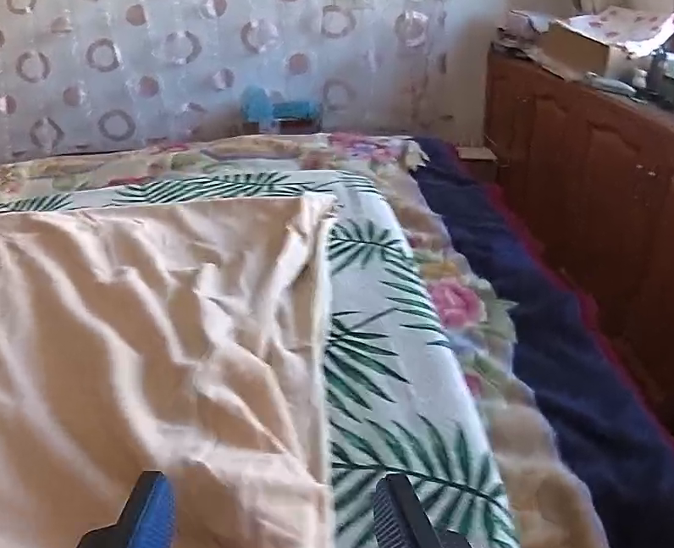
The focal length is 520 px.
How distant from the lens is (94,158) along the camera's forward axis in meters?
1.350

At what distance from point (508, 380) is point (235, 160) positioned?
2.971 feet

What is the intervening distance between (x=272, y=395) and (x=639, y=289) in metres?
1.325

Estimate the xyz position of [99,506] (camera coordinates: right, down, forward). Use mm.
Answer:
(-100, 97, 190)

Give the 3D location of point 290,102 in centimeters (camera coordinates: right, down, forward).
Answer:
(-16.4, -67.2, 196.7)

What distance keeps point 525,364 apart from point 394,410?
0.463 m

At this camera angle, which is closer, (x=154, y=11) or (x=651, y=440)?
(x=651, y=440)

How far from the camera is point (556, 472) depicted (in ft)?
1.643

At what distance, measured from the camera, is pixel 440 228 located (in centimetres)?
100.2

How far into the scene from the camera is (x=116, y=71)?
1.835m

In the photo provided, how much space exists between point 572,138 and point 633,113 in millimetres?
308

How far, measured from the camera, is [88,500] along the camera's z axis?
193mm

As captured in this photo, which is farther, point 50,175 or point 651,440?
point 50,175

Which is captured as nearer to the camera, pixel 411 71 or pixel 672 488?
pixel 672 488

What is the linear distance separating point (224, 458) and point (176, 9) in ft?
6.544

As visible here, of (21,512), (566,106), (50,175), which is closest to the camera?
(21,512)

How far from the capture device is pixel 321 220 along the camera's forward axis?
1.297 ft

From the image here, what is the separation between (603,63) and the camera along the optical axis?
137.5 cm

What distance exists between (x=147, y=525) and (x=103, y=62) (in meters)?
2.121

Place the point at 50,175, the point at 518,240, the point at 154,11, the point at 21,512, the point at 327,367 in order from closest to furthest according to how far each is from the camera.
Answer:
the point at 21,512, the point at 327,367, the point at 518,240, the point at 50,175, the point at 154,11

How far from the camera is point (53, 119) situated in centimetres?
187.5

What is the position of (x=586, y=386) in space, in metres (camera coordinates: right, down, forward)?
(0.330, 0.134, 0.621)

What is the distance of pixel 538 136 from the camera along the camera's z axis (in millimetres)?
1725
